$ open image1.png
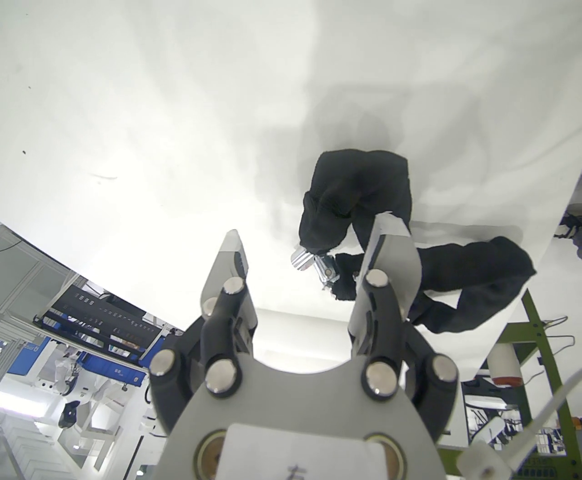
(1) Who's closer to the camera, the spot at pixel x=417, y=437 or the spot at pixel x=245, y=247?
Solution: the spot at pixel x=417, y=437
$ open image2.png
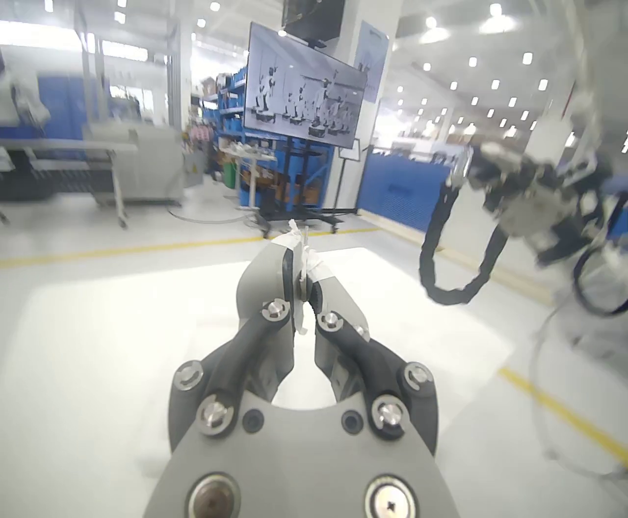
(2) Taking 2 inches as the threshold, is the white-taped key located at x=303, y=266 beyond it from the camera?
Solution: yes
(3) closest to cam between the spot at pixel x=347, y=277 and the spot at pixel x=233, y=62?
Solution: the spot at pixel x=347, y=277
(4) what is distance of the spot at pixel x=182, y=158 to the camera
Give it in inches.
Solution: 120.8 inches
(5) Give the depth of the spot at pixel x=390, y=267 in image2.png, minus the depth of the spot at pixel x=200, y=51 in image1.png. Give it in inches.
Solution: 30.6 inches
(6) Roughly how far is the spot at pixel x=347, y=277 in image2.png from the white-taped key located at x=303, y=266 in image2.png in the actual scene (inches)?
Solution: 25.4 inches
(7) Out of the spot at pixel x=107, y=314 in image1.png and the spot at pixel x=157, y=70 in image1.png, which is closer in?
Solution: the spot at pixel x=157, y=70 in image1.png
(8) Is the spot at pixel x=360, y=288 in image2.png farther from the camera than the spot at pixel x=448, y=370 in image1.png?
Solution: yes
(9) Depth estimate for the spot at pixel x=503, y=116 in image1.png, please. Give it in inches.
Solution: 3.6 inches
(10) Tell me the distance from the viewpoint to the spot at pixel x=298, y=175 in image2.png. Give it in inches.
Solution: 119.5 inches
